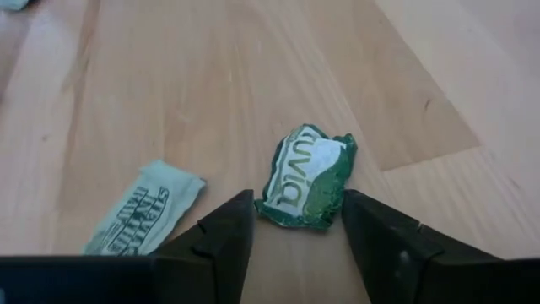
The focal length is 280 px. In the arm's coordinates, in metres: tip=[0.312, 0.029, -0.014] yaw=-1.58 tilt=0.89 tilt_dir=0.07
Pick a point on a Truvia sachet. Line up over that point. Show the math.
Truvia sachet: at (305, 179)
Spot straight below the gripper: (297, 200)
Error right in the picture ≈ 0.004 m
Error up in the picture ≈ 0.008 m
Picture right, in the arm's axes = (cos(yaw), sin(yaw)) = (cos(-1.58), sin(-1.58)) = (-0.009, -1.000)
Picture up, in the arm's axes = (-sin(yaw), cos(yaw)) = (1.000, -0.009)
Move = error right * picture right + error up * picture up = 0.004 * (-0.009, -1.000) + 0.008 * (1.000, -0.009) = (0.008, -0.004) m
New position = tip + move = (0.312, 0.029) + (0.008, -0.004) = (0.320, 0.025) m
Distance to move = sqrt(0.008^2 + (-0.004)^2) = 0.009 m
Lined up to begin with (within 0.02 m)? 0.009 < 0.02, so yes
